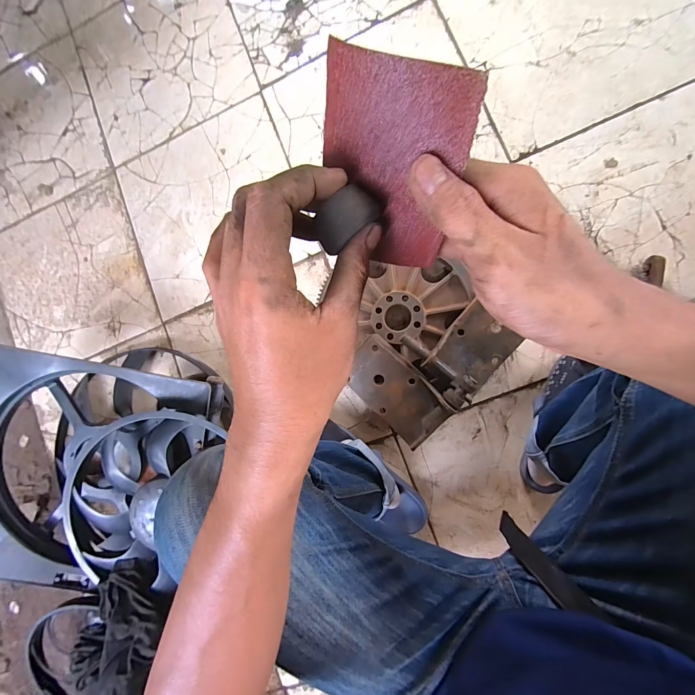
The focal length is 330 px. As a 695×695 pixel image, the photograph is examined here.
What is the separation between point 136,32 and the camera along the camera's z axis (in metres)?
0.789

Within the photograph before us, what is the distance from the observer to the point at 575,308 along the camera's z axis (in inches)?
5.32

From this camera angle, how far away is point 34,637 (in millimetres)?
669

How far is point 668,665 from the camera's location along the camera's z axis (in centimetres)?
25.6

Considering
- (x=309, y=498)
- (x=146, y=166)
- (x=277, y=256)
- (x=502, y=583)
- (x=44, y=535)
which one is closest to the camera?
(x=277, y=256)

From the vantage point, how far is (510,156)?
2.079 ft

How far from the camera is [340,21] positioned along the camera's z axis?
69.3cm

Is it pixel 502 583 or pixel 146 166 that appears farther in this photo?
pixel 146 166

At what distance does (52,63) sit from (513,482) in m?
1.433

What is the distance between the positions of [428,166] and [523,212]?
43 mm

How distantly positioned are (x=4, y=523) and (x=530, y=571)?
0.919 metres

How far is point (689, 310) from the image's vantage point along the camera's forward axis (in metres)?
0.143

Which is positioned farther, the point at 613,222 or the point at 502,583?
the point at 613,222

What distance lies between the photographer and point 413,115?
0.454 feet

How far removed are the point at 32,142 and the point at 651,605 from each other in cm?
138.0

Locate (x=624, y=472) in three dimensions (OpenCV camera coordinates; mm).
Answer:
(231, 104, 279)

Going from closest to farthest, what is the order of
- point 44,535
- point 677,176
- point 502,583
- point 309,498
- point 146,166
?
point 309,498 < point 502,583 < point 677,176 < point 44,535 < point 146,166

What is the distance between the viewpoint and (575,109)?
2.005ft

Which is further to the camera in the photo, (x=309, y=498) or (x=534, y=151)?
(x=534, y=151)

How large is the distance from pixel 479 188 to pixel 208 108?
867 millimetres

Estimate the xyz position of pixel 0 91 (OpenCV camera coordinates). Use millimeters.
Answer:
(-887, -655, 856)

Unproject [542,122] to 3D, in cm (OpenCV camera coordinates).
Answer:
(36.4, -42.1, 62.4)

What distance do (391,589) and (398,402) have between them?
13.01 inches
